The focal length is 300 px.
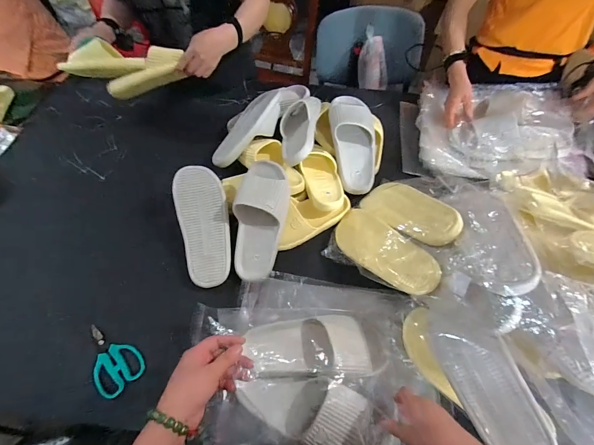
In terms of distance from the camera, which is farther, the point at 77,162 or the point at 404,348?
the point at 77,162

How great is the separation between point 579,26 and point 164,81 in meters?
1.065

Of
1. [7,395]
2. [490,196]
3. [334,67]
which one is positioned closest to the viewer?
[490,196]

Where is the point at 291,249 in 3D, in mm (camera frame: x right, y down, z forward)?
(-13, 62, 674)

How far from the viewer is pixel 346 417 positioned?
47.7cm

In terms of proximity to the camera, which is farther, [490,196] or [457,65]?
[457,65]

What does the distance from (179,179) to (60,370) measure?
1.029 metres

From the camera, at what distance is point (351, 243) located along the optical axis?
0.652m

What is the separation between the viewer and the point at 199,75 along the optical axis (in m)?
0.771

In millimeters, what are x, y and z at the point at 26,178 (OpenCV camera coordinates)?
(-891, -146, 978)

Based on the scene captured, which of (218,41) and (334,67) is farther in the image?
(334,67)

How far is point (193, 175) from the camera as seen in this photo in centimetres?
67.9

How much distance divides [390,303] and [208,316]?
362 mm

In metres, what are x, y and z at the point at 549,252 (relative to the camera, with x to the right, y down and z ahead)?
(0.414, 0.049, 0.486)

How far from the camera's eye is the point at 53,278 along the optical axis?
110.0 centimetres

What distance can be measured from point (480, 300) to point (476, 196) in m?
0.215

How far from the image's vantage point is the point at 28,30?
1.023 meters

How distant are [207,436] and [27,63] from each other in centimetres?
141.7

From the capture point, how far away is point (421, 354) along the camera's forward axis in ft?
1.749

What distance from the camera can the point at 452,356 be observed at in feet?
1.594

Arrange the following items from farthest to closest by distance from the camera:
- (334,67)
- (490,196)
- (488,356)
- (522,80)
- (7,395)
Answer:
1. (334,67)
2. (7,395)
3. (522,80)
4. (490,196)
5. (488,356)

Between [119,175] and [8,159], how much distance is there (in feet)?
1.290

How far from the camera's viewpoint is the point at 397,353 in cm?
56.8
